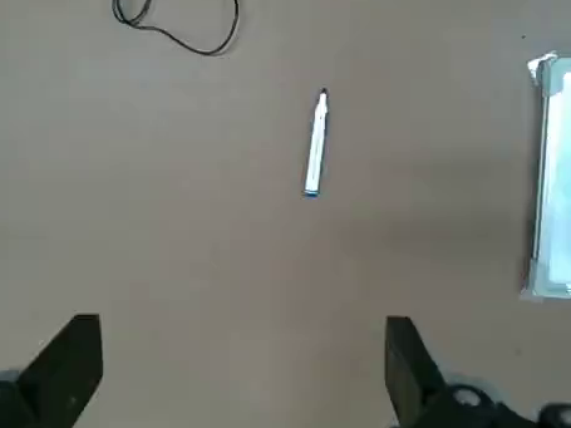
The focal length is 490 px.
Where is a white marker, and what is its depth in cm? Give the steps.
Pixel: (318, 127)
Edge pixels: (310, 196), (323, 89)
Apparent size = √((323 − 310)² + (196 − 89)²) = 108 px
Physical size ≈ 13.7 cm
Depth = focal length × physical size / apparent size = 490 × 13.7 / 108 = 62.2 cm
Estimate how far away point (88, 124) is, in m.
0.648
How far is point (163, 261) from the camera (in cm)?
65.8
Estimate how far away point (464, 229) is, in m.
0.619
